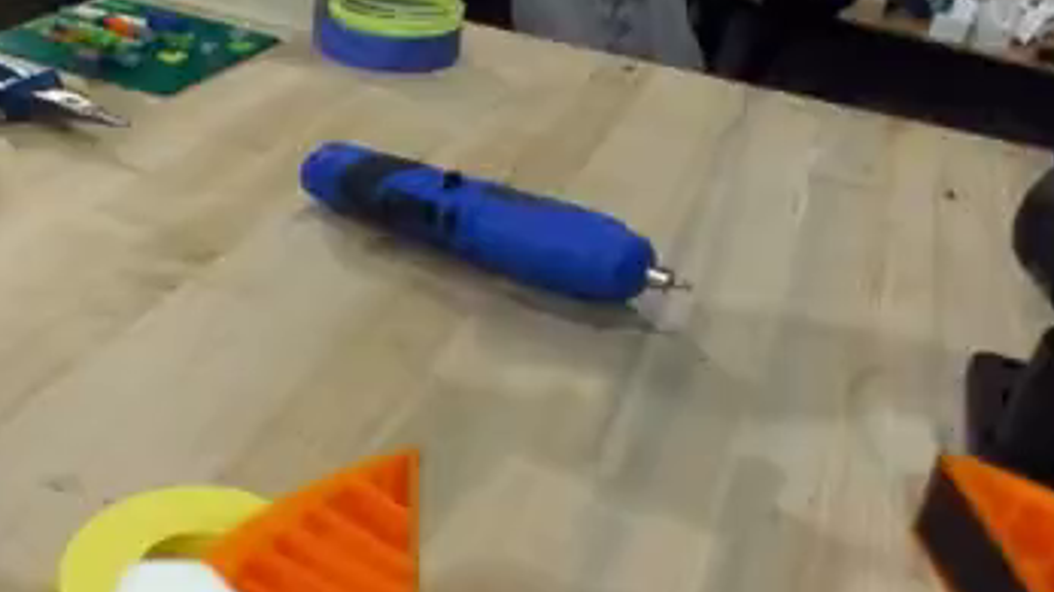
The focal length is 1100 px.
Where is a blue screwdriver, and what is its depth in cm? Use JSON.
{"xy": [481, 223], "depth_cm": 58.0}
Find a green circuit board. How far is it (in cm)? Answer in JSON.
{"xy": [101, 37], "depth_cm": 82.7}
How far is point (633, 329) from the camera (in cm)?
57.2
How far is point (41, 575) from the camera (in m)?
0.387
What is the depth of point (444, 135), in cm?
76.5
